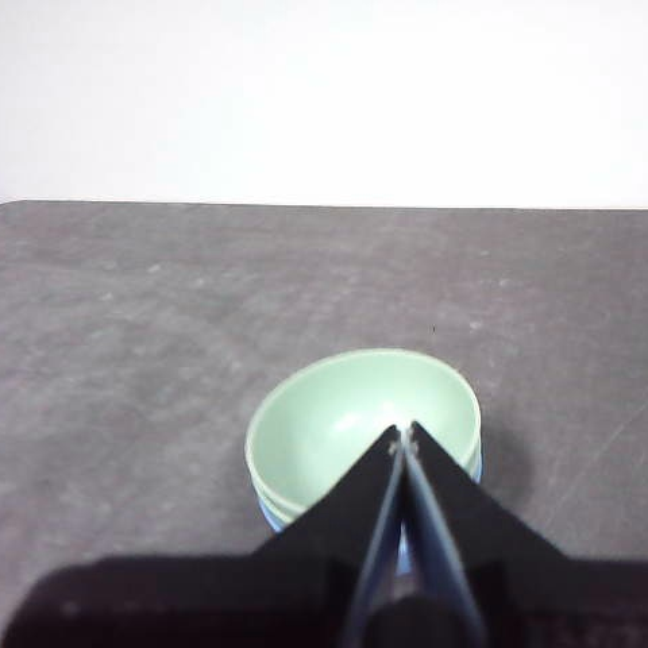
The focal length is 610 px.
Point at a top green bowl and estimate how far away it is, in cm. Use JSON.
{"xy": [354, 415], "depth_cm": 41.8}
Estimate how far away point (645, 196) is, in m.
0.750
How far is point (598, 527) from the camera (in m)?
0.381
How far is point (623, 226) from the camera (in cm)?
72.3
